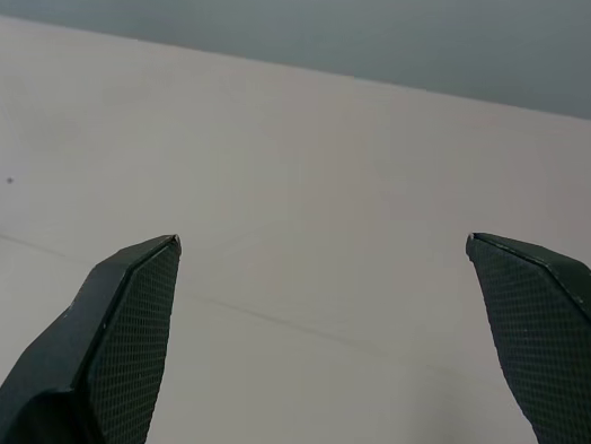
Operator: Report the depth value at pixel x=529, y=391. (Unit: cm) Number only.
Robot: 8.1
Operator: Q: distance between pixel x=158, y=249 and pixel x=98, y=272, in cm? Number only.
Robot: 1.6
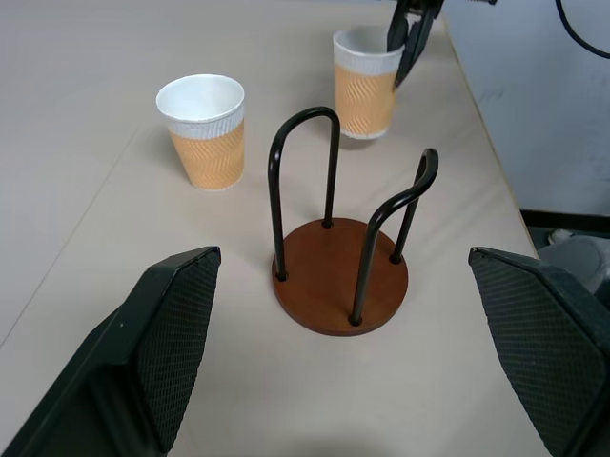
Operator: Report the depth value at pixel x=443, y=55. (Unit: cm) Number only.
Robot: 51.8
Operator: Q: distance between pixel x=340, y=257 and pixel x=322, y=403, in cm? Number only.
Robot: 10.9
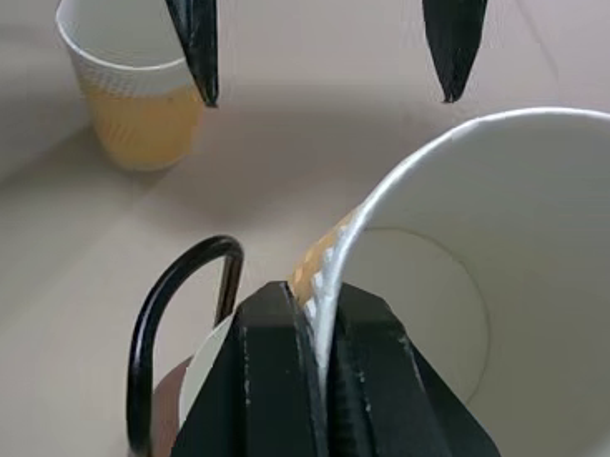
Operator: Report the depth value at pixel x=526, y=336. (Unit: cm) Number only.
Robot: 14.7
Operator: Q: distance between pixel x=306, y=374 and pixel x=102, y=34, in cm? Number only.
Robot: 28.2
